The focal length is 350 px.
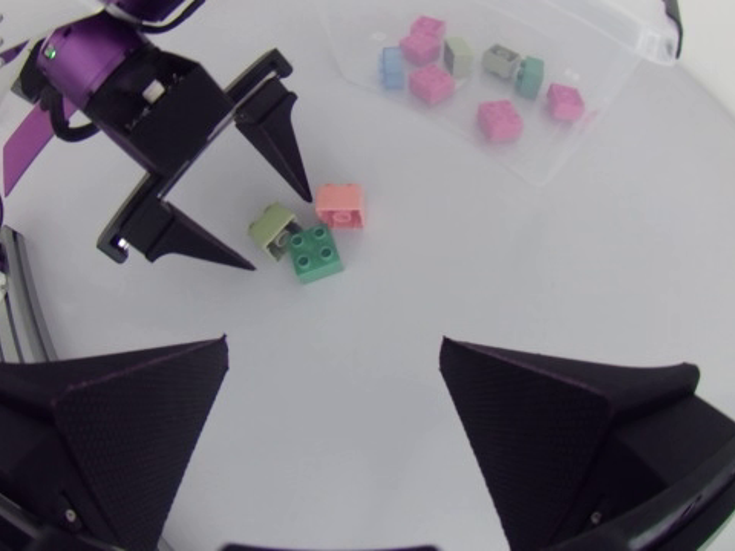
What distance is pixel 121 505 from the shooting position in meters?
0.039

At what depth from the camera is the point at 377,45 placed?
240mm

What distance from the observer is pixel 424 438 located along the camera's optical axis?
0.681 ft

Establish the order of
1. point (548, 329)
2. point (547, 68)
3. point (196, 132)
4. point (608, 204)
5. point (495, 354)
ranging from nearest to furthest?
point (495, 354)
point (196, 132)
point (547, 68)
point (548, 329)
point (608, 204)

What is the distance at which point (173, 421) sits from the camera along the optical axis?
0.204ft

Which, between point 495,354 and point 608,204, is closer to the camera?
point 495,354

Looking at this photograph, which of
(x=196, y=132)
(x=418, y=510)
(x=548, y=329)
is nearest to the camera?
(x=196, y=132)

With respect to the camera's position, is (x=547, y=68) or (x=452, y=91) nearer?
(x=547, y=68)

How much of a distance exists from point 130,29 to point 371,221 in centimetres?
20.7

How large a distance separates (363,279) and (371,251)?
0.022 metres

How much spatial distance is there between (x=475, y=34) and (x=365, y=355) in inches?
8.62

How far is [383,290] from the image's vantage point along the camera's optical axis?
242 millimetres

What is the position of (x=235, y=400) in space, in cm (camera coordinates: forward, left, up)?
(22.3, 9.2, -9.0)

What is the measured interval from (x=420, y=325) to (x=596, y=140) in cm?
25.5

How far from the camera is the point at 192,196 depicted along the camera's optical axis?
0.929 ft

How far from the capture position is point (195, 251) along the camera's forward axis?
193 millimetres

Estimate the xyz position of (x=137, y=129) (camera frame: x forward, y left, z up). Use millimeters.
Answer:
(103, 87, 55)

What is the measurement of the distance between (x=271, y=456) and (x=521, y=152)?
309 millimetres

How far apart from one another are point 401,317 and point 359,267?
4.8 centimetres

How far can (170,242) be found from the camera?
0.584ft

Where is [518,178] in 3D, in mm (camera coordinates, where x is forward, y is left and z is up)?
(262, -126, 79)

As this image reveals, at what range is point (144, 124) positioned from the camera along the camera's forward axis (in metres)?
0.105

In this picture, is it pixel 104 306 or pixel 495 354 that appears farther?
pixel 104 306
